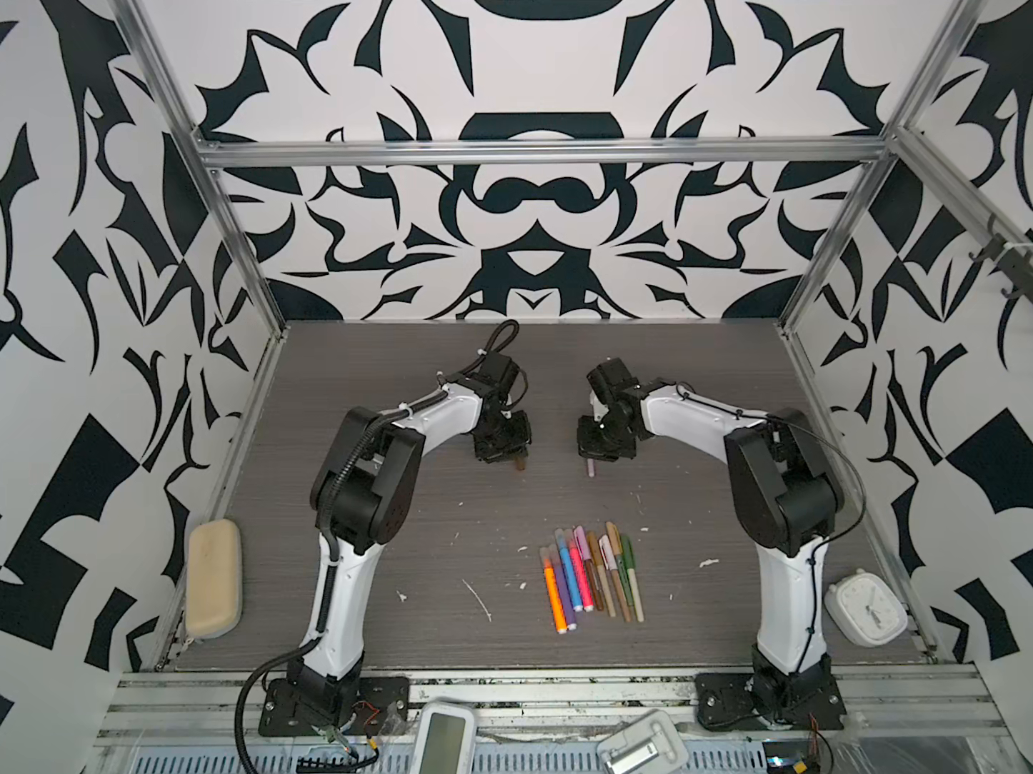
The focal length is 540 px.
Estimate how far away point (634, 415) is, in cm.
76.5
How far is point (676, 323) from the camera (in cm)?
126.0
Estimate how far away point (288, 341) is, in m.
1.21
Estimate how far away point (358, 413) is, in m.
0.60
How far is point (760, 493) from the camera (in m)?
0.55
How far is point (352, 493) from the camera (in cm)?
56.7
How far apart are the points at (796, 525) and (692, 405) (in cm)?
18.3
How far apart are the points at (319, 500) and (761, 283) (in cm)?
104.1
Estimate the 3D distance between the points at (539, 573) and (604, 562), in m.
0.11
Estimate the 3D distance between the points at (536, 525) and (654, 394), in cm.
33.3
